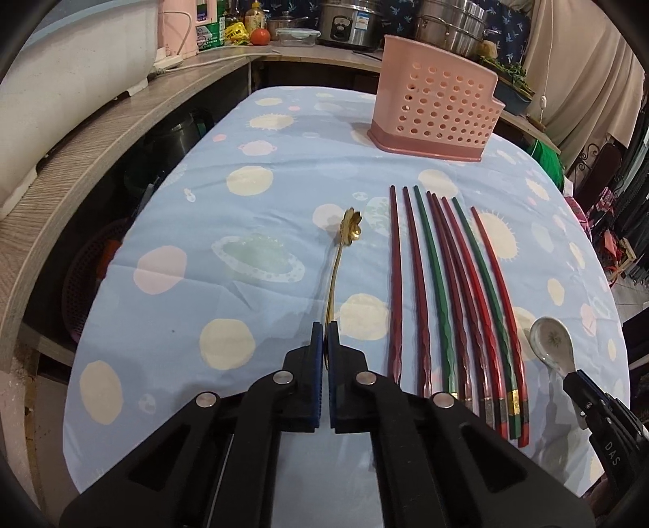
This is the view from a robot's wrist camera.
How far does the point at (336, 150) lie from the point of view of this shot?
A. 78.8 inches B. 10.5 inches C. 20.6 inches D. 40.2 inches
B.
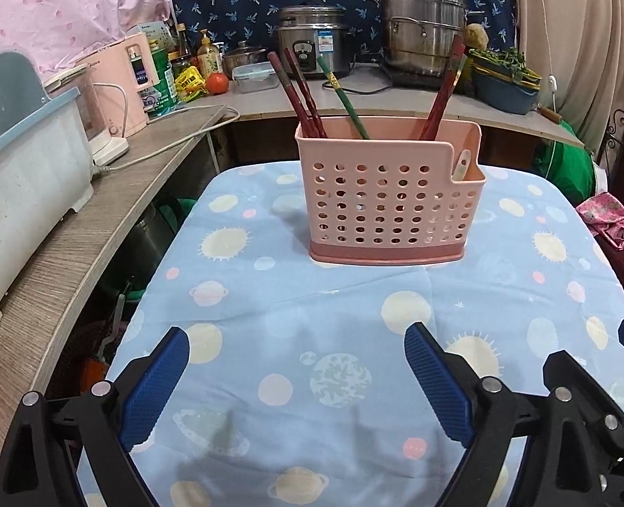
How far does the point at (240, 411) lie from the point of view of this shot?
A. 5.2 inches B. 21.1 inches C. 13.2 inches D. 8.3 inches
D.
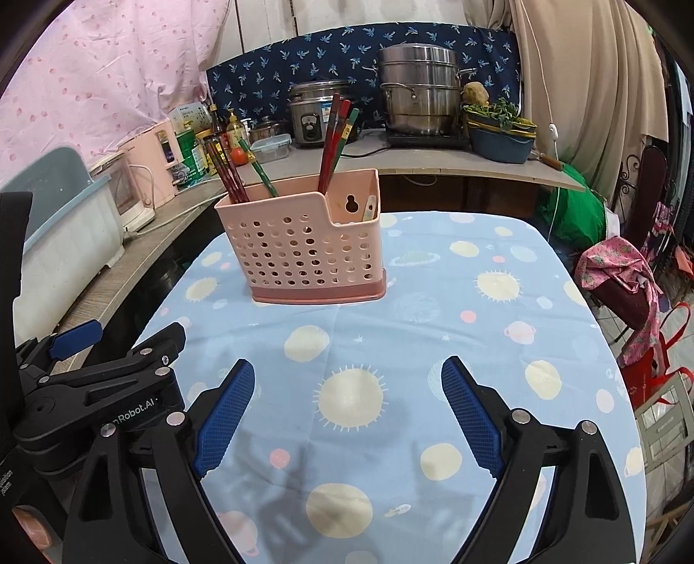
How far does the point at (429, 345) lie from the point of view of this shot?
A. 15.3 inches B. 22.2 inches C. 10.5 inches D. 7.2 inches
C.
